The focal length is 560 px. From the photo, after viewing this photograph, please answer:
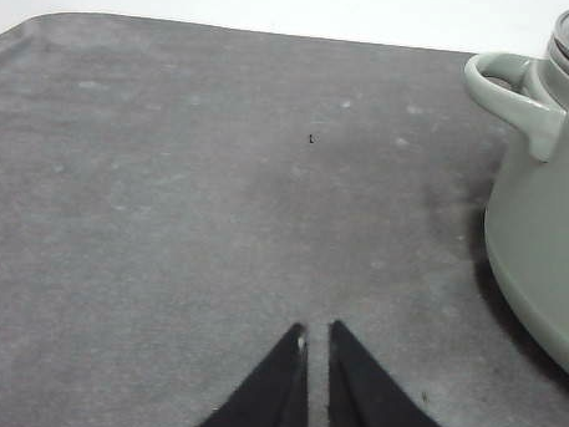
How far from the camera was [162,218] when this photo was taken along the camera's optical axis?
36.6 centimetres

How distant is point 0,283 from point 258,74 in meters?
0.359

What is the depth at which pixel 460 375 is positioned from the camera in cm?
26.8

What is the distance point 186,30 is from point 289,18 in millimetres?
129

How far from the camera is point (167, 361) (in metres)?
0.270

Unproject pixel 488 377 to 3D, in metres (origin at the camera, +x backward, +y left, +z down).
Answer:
(-0.267, -0.098, 0.079)

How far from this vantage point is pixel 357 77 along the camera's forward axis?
607mm

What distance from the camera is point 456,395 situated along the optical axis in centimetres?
25.8

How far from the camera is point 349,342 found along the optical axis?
0.378 ft

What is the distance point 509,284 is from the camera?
273 millimetres

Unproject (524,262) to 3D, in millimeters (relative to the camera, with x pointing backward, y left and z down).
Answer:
(-258, -112, 23)

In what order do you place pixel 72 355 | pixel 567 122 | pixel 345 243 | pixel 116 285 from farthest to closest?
pixel 345 243
pixel 116 285
pixel 72 355
pixel 567 122

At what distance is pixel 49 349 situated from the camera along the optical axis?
0.274 meters

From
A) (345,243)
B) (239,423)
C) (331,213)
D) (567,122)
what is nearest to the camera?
(239,423)

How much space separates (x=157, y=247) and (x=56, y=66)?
0.321m

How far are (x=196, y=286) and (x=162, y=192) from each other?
10.1cm

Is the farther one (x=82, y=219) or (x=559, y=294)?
(x=82, y=219)

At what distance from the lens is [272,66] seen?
2.022 feet

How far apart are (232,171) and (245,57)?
25.8 cm

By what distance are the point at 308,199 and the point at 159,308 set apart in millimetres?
138

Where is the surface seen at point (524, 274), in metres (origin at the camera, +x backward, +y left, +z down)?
(-0.259, -0.113, 0.029)

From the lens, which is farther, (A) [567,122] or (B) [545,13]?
(B) [545,13]

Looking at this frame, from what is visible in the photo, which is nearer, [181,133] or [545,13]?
[181,133]
